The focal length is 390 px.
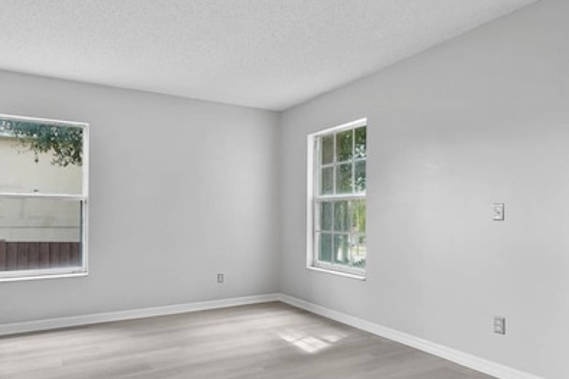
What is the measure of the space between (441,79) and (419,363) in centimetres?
232

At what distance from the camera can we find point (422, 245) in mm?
3522

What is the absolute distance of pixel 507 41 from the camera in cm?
307

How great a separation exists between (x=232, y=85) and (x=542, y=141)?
288 cm

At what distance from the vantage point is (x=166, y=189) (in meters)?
4.50

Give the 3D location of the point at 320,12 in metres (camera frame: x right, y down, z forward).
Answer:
(0.23, -1.24, 2.90)

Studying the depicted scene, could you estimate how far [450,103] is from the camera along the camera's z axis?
11.2 ft

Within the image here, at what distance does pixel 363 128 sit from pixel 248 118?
1.61 m

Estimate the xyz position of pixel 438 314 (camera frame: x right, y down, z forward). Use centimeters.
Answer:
(126, 106, 335)

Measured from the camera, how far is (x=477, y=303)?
10.2ft

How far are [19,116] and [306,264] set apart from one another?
361 cm

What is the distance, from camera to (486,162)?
3137mm

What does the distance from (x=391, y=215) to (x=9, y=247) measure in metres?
3.82

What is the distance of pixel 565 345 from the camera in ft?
8.62

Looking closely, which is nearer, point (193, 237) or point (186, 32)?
point (186, 32)

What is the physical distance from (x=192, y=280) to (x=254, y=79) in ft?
8.06

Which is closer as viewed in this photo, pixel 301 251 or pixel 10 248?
pixel 10 248

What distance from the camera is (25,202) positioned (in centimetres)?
367

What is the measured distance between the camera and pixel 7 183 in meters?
3.59

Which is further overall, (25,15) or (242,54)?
(242,54)

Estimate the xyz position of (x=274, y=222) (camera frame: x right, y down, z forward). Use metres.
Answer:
(-0.17, 0.48, 5.39)

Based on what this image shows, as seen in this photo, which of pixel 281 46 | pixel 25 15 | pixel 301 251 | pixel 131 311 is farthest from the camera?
pixel 301 251

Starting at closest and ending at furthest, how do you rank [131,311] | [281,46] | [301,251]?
1. [281,46]
2. [131,311]
3. [301,251]
